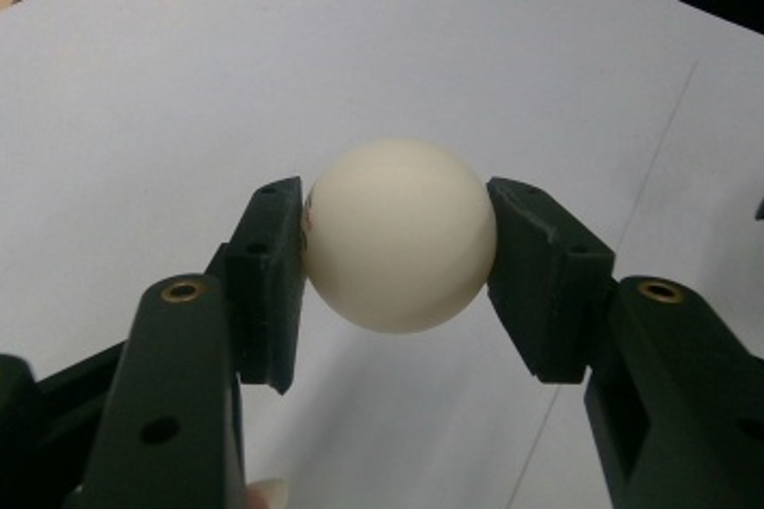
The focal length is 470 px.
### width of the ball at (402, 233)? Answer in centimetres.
Somewhere near 4 centimetres.

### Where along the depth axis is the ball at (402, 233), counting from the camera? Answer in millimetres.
Its depth is about 98 millimetres.

